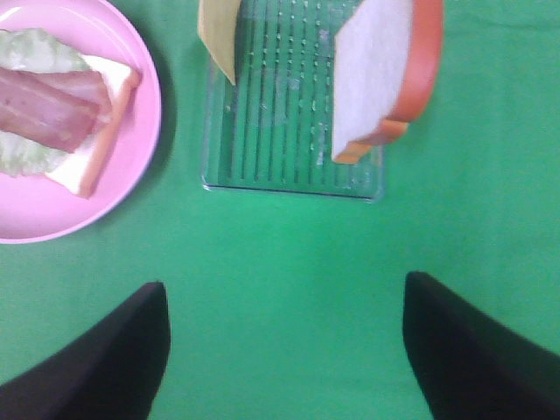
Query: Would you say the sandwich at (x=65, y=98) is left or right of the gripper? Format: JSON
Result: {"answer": "left"}
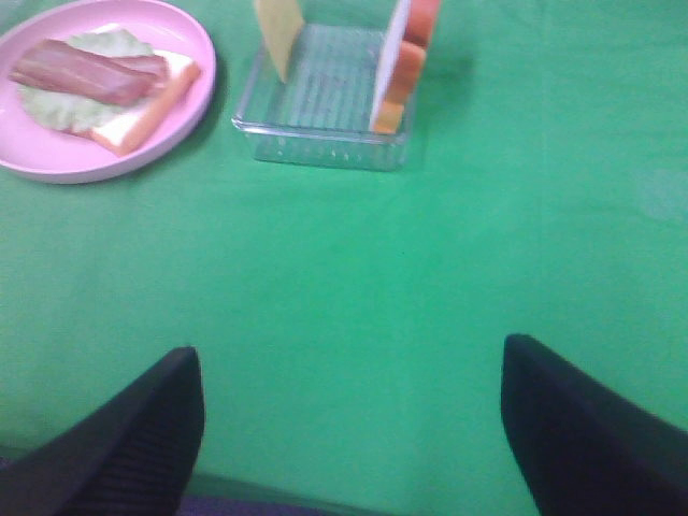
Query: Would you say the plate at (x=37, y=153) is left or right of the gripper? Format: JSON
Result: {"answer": "left"}
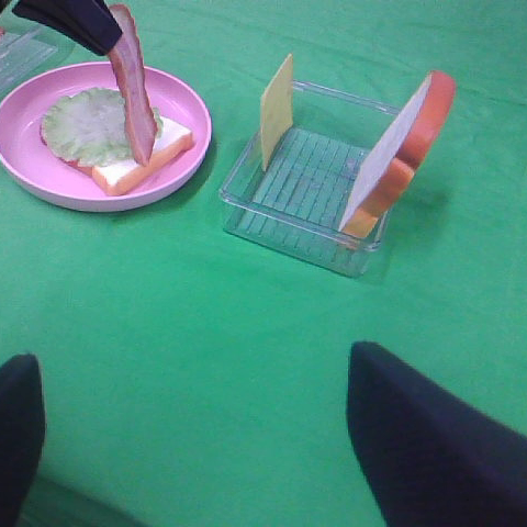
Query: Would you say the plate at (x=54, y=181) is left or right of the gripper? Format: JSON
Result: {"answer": "left"}
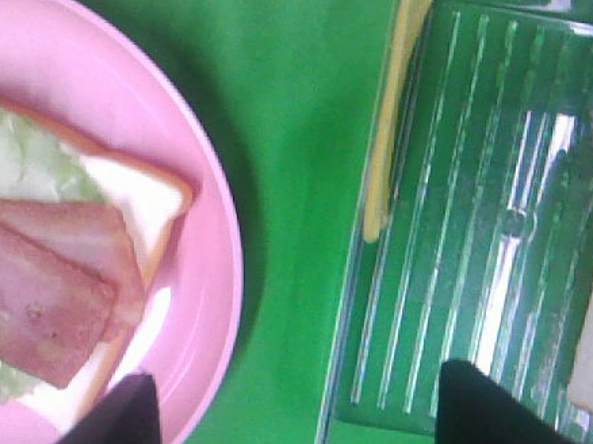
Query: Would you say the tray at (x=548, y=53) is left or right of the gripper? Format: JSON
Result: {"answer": "right"}
